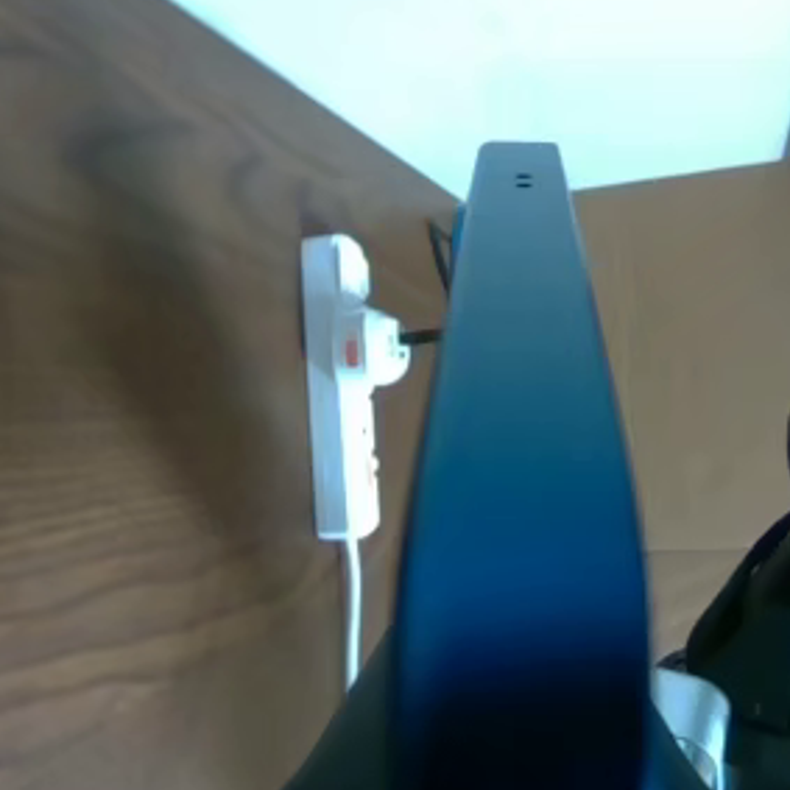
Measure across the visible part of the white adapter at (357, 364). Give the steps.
True size ≈ 20.6 cm
Opposite edges: (350, 237), (368, 535)
Apparent size = √((368 - 350)² + (535 - 237)²) = 299 px
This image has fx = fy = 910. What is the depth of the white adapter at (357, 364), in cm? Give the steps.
Distance = focal length × true size / apparent size = 910 × 20.6 / 299 = 62.7 cm
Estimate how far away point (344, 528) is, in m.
0.596
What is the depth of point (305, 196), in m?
0.640
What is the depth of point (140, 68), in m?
0.460
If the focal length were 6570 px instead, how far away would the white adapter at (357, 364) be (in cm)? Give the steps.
Distance = focal length × true size / apparent size = 6570 × 20.6 / 299 = 452.6 cm
